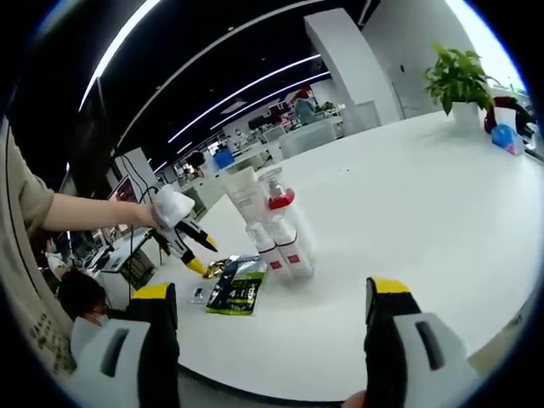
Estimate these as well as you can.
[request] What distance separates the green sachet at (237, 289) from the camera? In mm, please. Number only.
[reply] 308
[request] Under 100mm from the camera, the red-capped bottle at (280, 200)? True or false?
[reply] false
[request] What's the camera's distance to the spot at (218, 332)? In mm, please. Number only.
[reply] 231
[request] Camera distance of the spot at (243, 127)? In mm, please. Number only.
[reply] 5037
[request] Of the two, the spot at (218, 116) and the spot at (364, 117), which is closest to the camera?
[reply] spot at (364, 117)
